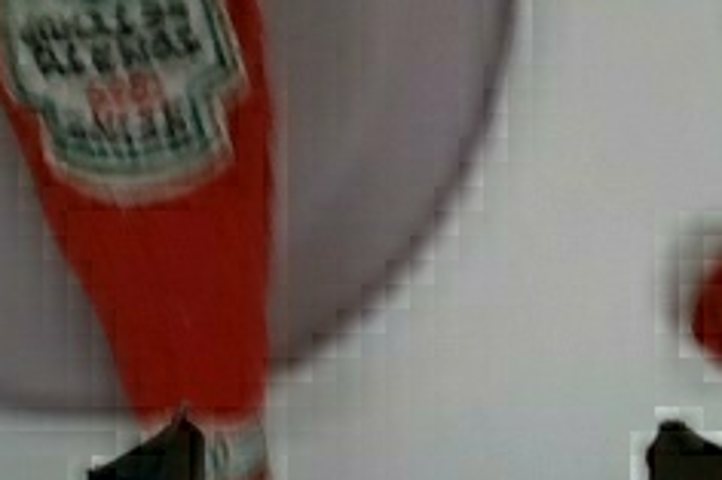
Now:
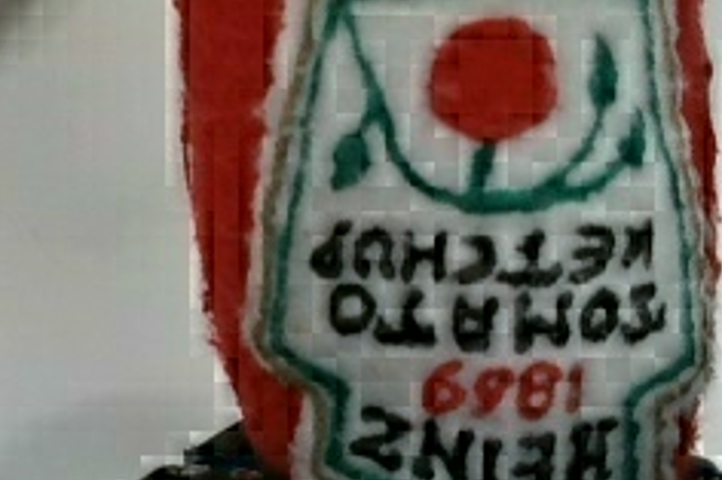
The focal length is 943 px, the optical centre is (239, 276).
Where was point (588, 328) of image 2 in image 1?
moved
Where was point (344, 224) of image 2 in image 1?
moved
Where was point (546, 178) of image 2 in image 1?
moved
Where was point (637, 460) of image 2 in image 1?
moved
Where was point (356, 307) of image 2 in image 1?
moved
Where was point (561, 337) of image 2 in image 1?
moved
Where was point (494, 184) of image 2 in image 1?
moved
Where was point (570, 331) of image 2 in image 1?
moved
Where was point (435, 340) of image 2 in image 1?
moved
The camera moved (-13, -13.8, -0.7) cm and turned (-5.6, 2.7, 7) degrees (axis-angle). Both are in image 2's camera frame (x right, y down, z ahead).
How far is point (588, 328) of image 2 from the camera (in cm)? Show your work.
In image 1: it moved, so can't triangulate
Depth ≈ 12.8 cm
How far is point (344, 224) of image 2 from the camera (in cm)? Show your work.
In image 1: it moved, so can't triangulate
Depth ≈ 12.8 cm
